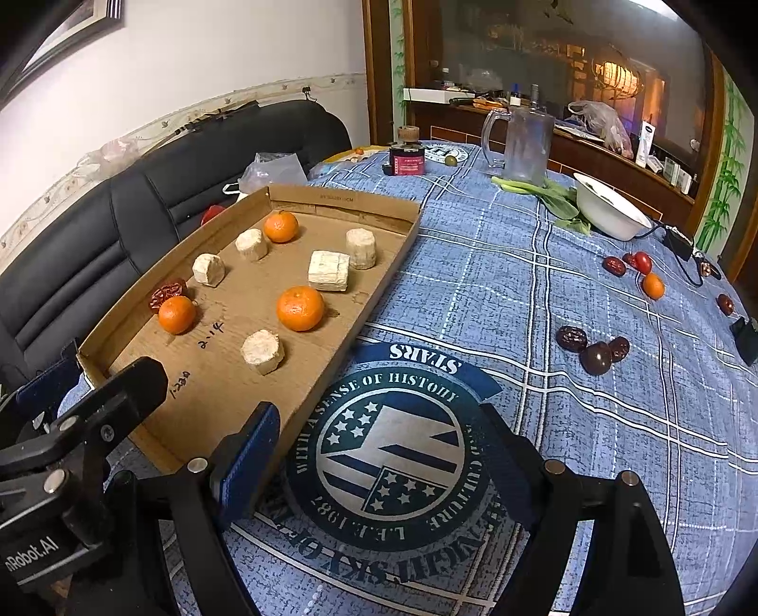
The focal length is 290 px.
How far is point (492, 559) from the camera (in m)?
0.107
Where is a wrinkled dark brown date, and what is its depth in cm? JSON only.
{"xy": [572, 339], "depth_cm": 18.8}
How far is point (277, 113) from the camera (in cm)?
91.9
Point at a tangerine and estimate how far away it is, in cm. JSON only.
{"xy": [301, 309], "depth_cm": 19.8}
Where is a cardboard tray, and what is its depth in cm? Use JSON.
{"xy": [209, 405], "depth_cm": 16.9}
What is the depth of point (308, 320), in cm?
20.0
